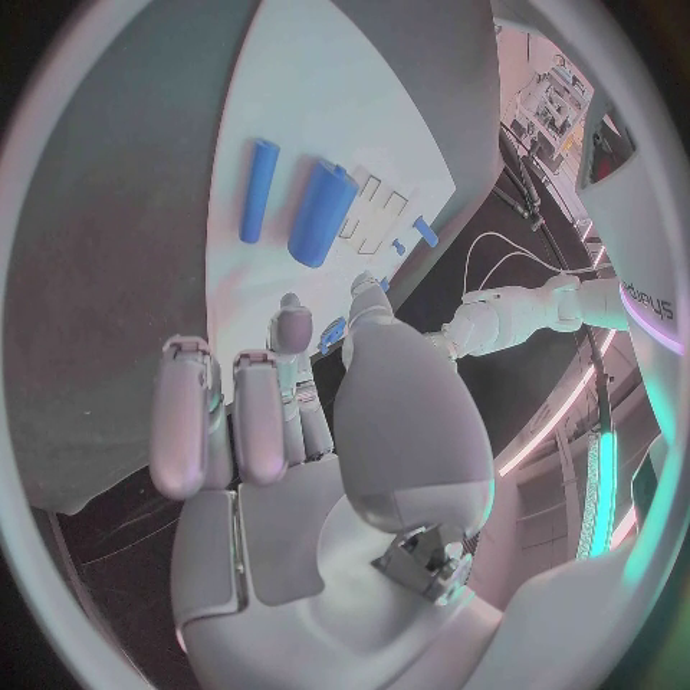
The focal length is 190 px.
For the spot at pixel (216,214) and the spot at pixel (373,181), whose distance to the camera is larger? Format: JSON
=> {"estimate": "spot at pixel (373,181)"}
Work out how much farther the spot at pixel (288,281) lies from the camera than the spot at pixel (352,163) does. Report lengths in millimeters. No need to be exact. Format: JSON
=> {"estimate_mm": 63}
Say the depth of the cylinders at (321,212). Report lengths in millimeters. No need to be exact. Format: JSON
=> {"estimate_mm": 117}
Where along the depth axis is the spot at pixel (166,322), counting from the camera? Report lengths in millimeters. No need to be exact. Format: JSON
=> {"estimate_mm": 115}
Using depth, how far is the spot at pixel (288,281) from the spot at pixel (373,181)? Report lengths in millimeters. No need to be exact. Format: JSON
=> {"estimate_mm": 111}
